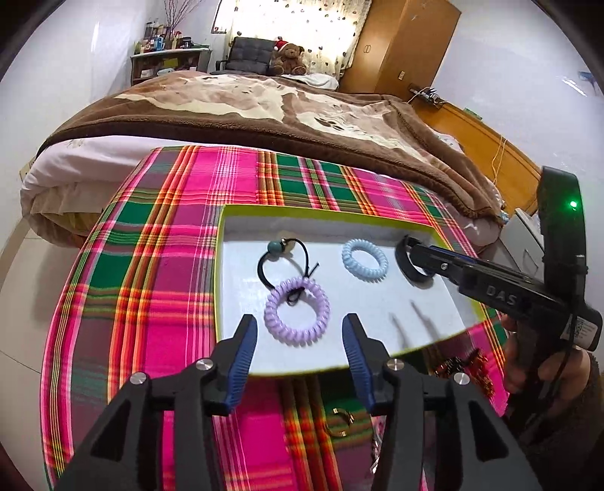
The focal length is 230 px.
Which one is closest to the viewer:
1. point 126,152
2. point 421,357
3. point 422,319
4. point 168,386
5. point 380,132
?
point 168,386

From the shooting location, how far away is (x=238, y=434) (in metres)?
0.118

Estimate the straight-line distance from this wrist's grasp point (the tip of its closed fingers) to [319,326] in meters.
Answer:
0.052

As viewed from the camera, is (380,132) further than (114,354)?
Yes

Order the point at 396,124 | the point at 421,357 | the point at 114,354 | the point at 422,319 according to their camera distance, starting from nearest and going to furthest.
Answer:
the point at 114,354, the point at 421,357, the point at 422,319, the point at 396,124

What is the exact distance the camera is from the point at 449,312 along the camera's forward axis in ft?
0.780

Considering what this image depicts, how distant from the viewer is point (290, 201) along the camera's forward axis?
0.288m

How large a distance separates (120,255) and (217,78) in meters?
1.498

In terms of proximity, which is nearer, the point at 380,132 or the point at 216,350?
the point at 216,350

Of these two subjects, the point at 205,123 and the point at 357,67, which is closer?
the point at 205,123

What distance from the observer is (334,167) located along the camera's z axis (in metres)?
0.382

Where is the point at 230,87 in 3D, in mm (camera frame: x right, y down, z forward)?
(-330, -846, 870)

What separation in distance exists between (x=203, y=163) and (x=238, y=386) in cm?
31.1

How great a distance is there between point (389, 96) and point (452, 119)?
1.834 ft

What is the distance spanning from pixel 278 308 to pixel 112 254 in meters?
0.167

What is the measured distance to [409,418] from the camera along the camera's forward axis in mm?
50

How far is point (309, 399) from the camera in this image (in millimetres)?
147

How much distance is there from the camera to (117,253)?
17.2 cm

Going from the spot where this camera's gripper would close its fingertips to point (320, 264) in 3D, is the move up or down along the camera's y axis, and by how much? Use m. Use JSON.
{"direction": "up", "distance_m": 0.031}

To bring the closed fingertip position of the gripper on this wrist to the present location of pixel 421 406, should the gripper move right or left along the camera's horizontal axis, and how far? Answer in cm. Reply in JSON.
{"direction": "right", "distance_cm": 3.8}

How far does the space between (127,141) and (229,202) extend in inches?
14.23

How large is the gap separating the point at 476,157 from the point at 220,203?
163.2 centimetres

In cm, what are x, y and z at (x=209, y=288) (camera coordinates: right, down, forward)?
(-7.4, 2.4, 18.3)

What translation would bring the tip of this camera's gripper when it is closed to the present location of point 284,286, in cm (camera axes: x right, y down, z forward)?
(-1.1, -1.4, 5.8)

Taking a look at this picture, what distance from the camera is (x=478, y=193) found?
681 mm

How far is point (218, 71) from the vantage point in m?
1.492

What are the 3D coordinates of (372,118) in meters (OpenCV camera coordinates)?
(0.454, -0.874, 1.190)
